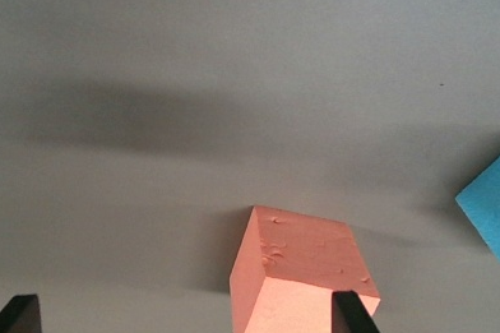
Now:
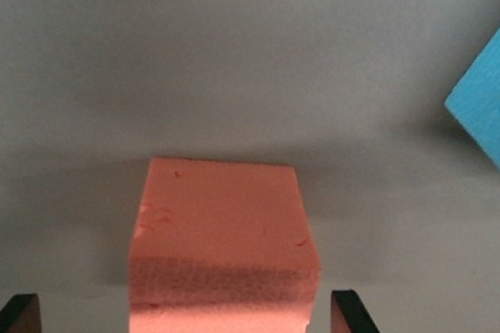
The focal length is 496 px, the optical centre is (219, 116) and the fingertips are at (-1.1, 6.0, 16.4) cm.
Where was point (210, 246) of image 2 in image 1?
[311, 277]
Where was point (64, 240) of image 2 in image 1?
[170, 254]
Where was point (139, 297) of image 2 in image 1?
[263, 304]
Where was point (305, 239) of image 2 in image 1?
[367, 278]
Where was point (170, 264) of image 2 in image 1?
[288, 285]
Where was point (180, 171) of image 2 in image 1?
[276, 219]
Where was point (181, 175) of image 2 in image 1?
[278, 222]
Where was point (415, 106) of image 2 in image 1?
[434, 196]
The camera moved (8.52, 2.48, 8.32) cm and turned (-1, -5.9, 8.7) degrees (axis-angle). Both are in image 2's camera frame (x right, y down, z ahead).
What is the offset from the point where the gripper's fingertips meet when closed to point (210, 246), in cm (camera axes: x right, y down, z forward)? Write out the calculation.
Match in image 1: (311, 277)
Lens distortion: small
Corrected for the turn = (311, 277) rotated by (1, 5.9, -8.7) degrees = (388, 252)
Shift in x = 388 - 210 = 178 px
Pixels from centre = 388 - 219 = 169 px
Depth = (focal length * move right - pixels from centre * move ahead) / shift = (496 * 8.52 - 169 * 8.32) / 178 = (4225.92 - 1406.08) / 178 = 2819.84 / 178 = 15.8 cm
Right of the camera = (x - centre x) * depth / focal length = (210 - 219) * 15.8 / 496 = -0.3 cm
Down from the camera = (y - centre y) * depth / focal length = (246 - 116) * 15.8 / 496 = 4.1 cm
From the fingertips = (right, down, depth) - fingertips = (-0.3, 4.1, 15.8) - (-1.1, 6.0, 16.4) = (0.8, -1.9, -0.6) cm
If I closed now, would that point be between the fingertips? no
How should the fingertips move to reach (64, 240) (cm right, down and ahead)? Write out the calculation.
Match in image 1: (170, 254)
Lens distortion: small
Corrected for the turn = (170, 254) rotated by (1, 5.9, -8.7) degrees = (242, 246)
Shift in x = 242 - 64 = 178 px
Pixels from centre = 242 - 219 = 23 px
Depth = (focal length * move right - pixels from centre * move ahead) / shift = (496 * 8.52 - 23 * 8.32) / 178 = (4225.92 - 191.36) / 178 = 4034.56 / 178 = 22.7 cm
Right of the camera = (x - centre x) * depth / focal length = (64 - 219) * 22.7 / 496 = -7.1 cm
Down from the camera = (y - centre y) * depth / focal length = (240 - 116) * 22.7 / 496 = 5.7 cm
From the fingertips = (right, down, depth) - fingertips = (-7.1, 5.7, 22.7) - (-1.1, 6.0, 16.4) = (-6.0, -0.3, 6.3) cm
If I closed now, would that point be between the fingertips? no
